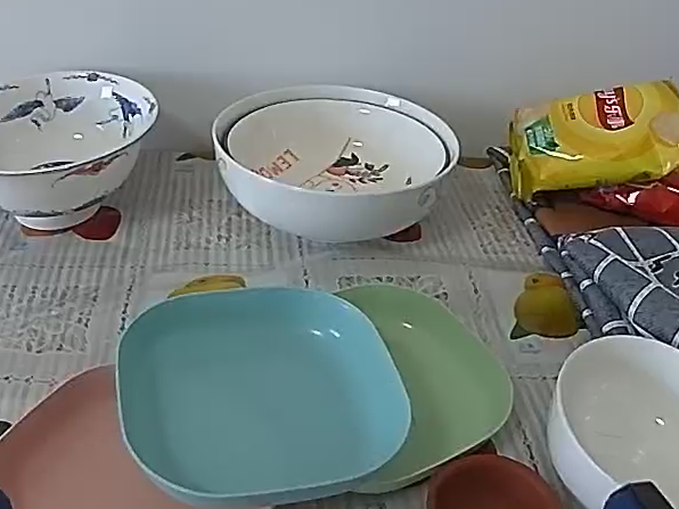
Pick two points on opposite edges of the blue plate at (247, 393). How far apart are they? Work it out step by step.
Real size ≈ 14.5 cm
Opposite edges: (118, 412), (401, 380)
Size in pixels = √((401 - 118)² + (412 - 380)²) = 285 px
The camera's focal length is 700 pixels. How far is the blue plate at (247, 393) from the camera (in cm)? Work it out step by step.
Distance = focal length × real size / size in pixels = 700 × 14.5 / 285 = 35.6 cm
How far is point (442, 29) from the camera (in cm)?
62.5
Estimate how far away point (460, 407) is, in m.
0.41
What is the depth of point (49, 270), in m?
0.50
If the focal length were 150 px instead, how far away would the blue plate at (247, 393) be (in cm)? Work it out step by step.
Distance = focal length × real size / size in pixels = 150 × 14.5 / 285 = 7.6 cm
